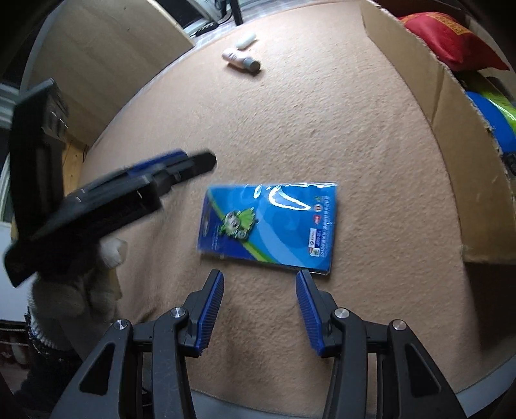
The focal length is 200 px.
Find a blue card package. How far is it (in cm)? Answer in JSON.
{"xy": [278, 224], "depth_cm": 13.9}
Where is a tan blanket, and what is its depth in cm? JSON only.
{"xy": [326, 111], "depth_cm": 13.9}
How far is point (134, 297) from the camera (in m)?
0.218
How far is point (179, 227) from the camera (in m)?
0.190
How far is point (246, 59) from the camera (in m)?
0.172
